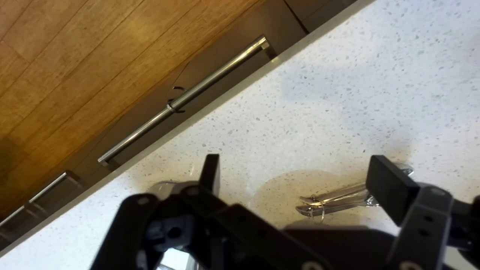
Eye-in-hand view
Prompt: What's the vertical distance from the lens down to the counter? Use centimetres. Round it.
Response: It's 28 cm up.

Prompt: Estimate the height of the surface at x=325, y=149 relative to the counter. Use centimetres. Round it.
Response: It's 0 cm up.

